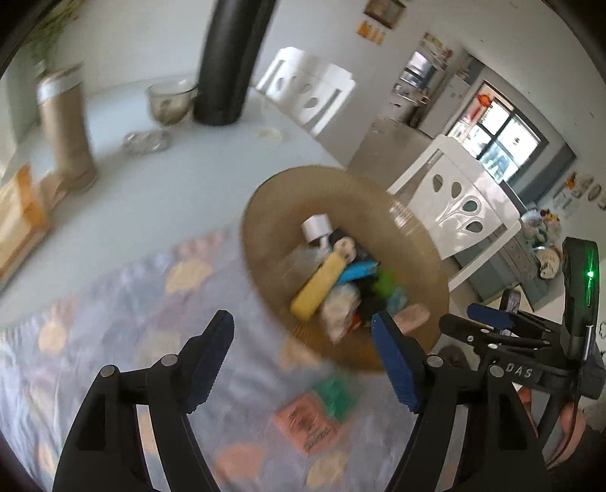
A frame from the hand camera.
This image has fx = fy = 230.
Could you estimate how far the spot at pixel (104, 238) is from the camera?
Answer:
215 mm.
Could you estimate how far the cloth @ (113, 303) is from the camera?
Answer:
183 mm.
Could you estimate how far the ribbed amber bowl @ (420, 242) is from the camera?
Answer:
308 mm.
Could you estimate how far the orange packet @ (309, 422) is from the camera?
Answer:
175 mm.
